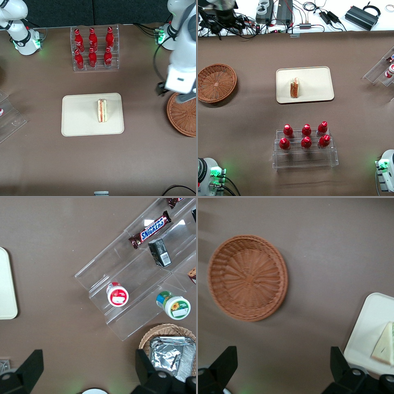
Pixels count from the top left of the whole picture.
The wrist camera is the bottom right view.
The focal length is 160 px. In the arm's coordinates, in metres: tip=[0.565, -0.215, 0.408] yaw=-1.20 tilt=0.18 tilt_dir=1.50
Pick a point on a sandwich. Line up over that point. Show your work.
Sandwich: at (390, 344)
Going straight down, the gripper lands at: (311, 302)
Offset right in the picture ≈ 0.245 m
Offset up in the picture ≈ -0.121 m
Picture right, in the arm's axes = (cos(yaw), sin(yaw)) = (cos(-1.20), sin(-1.20)) = (0.362, -0.932)
Picture up, in the arm's axes = (-sin(yaw), cos(yaw)) = (0.932, 0.362)
Move = offset right * picture right + offset up * picture up = 0.245 * (0.362, -0.932) + (-0.121) * (0.932, 0.362) = (-0.024, -0.272) m
Target = tip + move = (0.565, -0.215) + (-0.024, -0.272) = (0.541, -0.487) m
Length of the move = sqrt((-0.024)^2 + (-0.272)^2) = 0.273 m
Lined up to begin with (within 0.02 m)? 0.273 >= 0.02, so no
